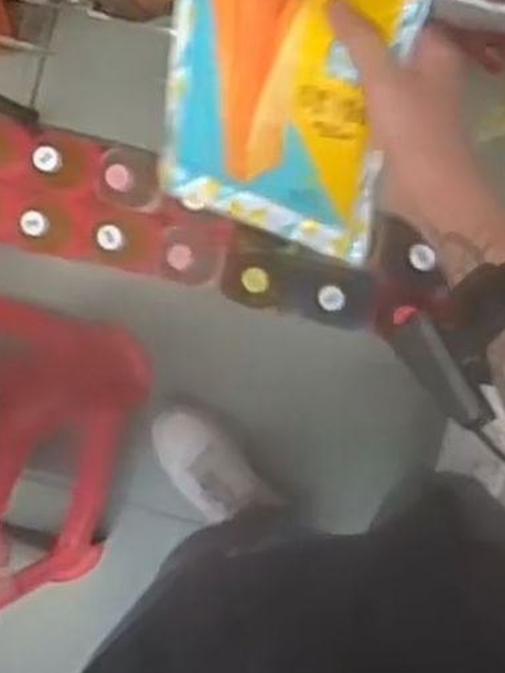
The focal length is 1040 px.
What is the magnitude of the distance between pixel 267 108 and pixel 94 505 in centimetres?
85.1

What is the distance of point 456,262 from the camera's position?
0.53 meters

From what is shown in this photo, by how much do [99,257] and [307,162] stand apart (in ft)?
2.42

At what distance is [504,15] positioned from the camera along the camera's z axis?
480mm

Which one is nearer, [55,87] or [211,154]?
[211,154]

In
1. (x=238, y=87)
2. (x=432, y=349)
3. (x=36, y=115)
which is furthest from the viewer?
(x=36, y=115)

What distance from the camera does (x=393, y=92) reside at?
55.7 cm

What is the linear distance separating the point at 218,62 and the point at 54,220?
0.72 m

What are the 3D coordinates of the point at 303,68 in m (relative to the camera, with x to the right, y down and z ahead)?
(0.030, -0.157, 0.600)

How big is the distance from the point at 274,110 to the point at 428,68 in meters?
0.11

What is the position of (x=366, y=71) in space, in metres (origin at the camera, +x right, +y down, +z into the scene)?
(0.062, -0.145, 0.559)

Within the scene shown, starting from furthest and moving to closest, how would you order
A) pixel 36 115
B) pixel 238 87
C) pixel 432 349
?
pixel 36 115 → pixel 238 87 → pixel 432 349

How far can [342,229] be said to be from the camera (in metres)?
0.65

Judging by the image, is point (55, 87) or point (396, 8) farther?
point (55, 87)

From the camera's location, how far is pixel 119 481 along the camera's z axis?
1469mm

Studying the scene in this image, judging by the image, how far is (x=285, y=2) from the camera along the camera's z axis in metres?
0.58

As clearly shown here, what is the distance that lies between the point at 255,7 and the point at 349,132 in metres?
0.09

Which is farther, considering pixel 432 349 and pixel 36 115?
pixel 36 115

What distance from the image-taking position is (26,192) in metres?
1.30

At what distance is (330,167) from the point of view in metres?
0.63

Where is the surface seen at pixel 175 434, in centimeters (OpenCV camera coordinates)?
(-10.3, 13.3, 143.6)

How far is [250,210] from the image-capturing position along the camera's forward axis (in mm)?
672

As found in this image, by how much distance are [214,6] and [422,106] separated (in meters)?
0.14
